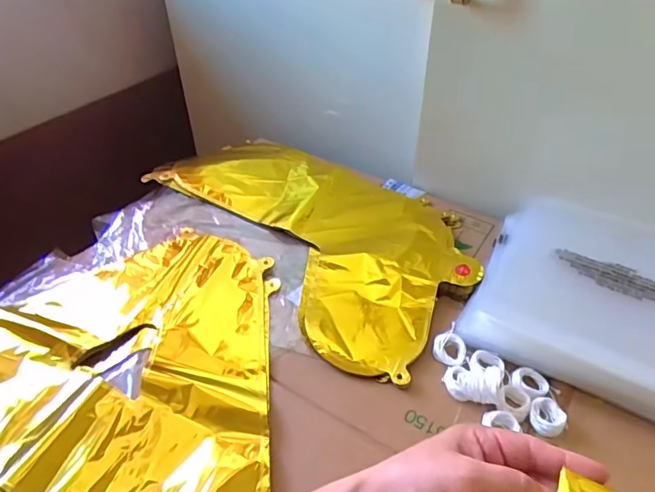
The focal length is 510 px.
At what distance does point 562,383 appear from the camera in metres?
0.423

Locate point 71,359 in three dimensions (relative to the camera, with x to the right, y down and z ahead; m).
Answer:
(-0.225, 0.100, 0.444)

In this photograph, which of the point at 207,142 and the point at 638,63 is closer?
the point at 638,63

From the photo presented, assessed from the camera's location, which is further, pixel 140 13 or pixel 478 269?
pixel 140 13

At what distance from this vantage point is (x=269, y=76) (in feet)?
2.987

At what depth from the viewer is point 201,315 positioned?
1.560 feet

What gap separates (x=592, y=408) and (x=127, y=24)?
3.585 feet

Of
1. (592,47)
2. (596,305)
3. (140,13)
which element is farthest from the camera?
(140,13)

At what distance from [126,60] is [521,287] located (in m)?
1.013

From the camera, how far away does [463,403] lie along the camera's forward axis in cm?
41.0

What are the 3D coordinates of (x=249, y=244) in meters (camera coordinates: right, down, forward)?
(-0.088, -0.001, 0.570)

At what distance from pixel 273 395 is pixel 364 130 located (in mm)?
620

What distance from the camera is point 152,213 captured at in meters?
0.606

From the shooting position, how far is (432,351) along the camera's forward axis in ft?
1.461

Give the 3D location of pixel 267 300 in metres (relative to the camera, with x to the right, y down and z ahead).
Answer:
(-0.059, 0.053, 0.497)

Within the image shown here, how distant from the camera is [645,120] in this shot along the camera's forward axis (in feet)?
2.130

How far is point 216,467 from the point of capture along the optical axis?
1.233ft

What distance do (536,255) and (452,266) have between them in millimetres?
86

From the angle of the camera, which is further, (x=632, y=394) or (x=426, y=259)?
(x=426, y=259)

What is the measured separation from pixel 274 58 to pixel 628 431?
2.503 feet

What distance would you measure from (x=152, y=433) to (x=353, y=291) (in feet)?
0.711

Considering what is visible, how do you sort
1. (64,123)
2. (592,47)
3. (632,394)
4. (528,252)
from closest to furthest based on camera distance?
(632,394) → (528,252) → (592,47) → (64,123)

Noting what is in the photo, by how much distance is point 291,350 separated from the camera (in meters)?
0.450
